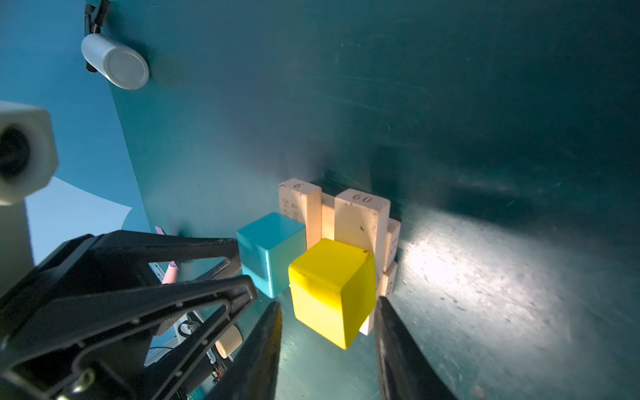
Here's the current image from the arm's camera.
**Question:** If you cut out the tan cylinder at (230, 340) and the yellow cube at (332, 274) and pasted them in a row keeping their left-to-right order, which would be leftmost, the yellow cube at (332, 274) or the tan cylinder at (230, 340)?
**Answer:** The tan cylinder.

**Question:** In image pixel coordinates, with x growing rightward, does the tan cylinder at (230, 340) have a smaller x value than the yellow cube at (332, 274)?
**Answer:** Yes.

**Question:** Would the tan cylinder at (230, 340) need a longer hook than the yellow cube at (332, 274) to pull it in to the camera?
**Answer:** Yes.

